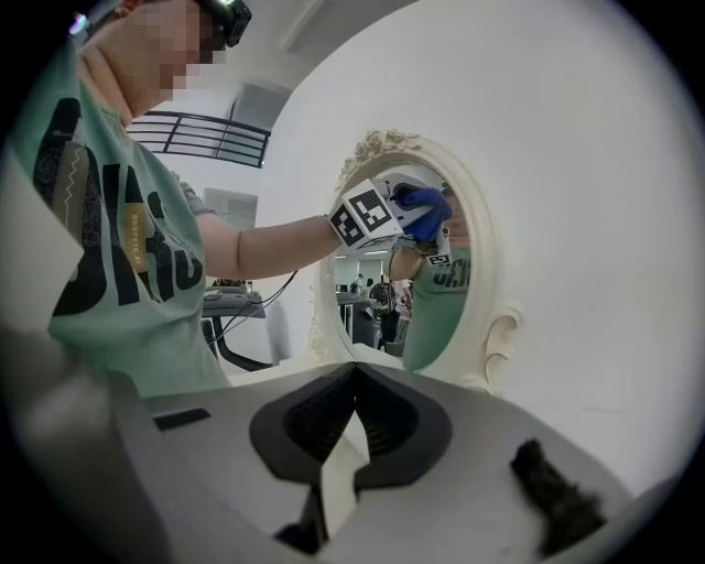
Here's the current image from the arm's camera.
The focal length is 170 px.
In camera coordinates, pixel [467, 362] has a depth of 22.8 cm.
The straight-line distance between the cloth at [422, 199] and pixel [264, 366] is 104.3 cm.
In this photo, of the cloth at [422, 199] and pixel [264, 366], the one closer to the camera is the cloth at [422, 199].
